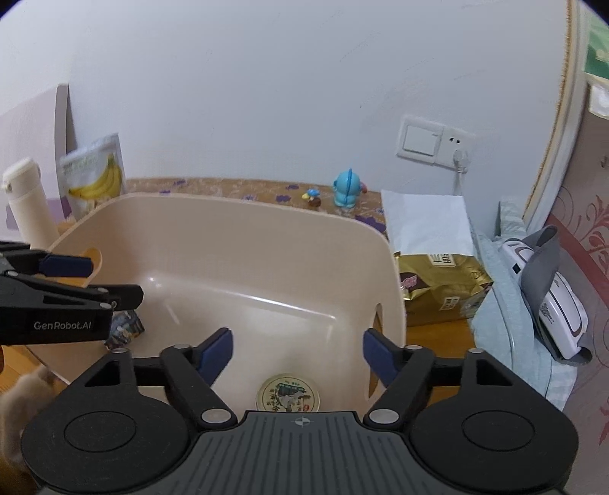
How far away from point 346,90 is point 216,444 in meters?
0.553

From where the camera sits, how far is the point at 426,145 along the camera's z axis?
0.499m

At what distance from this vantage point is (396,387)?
0.070 m

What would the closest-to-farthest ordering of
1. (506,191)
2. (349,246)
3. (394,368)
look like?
(394,368), (349,246), (506,191)

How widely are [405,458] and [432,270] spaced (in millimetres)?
268

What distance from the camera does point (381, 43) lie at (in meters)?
0.382

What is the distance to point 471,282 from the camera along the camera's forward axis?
0.281 m

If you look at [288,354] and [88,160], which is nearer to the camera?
[288,354]

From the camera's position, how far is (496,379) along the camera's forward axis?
0.227 ft

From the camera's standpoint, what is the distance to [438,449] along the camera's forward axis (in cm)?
4.4

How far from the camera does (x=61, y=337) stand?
0.326 ft

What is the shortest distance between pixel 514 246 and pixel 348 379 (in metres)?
0.413

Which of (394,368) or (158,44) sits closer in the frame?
(394,368)

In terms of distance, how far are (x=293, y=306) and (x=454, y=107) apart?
0.498 meters

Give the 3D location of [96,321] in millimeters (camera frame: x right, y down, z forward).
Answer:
(-110, 28, 120)

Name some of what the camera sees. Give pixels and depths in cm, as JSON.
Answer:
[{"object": "round tin", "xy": [287, 392], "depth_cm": 21.7}, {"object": "small dark blue packet", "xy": [125, 327], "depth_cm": 24.7}, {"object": "gold bag", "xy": [437, 286], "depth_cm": 27.0}, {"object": "beige plastic tub", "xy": [213, 229], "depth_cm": 27.7}]

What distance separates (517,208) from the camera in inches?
22.05

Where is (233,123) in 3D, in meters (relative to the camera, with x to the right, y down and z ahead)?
(-0.138, -0.288, 0.504)
